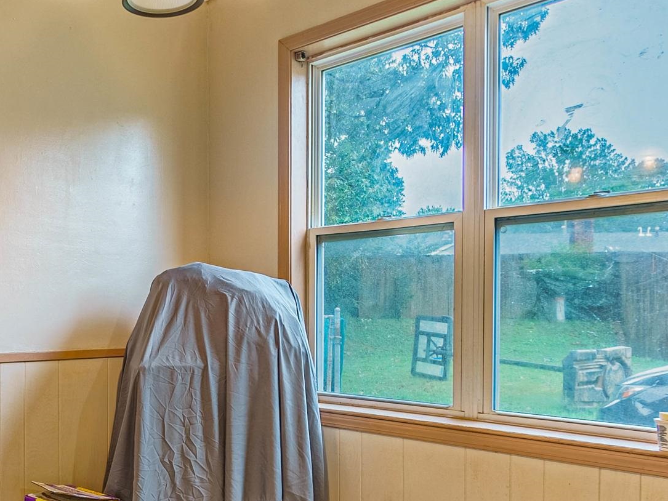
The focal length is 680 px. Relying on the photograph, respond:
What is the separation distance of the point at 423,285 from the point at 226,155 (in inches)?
47.9

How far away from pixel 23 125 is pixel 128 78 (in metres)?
0.63

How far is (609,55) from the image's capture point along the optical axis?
2.63 metres

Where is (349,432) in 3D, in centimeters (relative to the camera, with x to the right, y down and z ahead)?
(5, 79, 292)

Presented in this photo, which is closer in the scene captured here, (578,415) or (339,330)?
(578,415)

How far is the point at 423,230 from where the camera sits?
294cm

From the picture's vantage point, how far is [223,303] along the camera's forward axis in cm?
265

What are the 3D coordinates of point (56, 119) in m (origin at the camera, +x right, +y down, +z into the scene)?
(-1.18, -0.56, 2.78)

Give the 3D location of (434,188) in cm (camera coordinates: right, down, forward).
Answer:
(38, -24, 294)

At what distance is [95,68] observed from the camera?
297 cm

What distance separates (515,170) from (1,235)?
199 centimetres

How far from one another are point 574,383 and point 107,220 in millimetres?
1969

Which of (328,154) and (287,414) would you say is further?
(328,154)

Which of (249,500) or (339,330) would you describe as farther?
(339,330)

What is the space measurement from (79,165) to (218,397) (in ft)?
3.89

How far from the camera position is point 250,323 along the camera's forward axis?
267 centimetres

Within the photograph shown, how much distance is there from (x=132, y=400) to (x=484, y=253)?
145 cm

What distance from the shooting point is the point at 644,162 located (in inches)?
98.6

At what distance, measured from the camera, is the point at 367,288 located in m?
3.09

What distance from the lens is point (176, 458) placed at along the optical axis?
2.47 meters

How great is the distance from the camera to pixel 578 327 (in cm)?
255
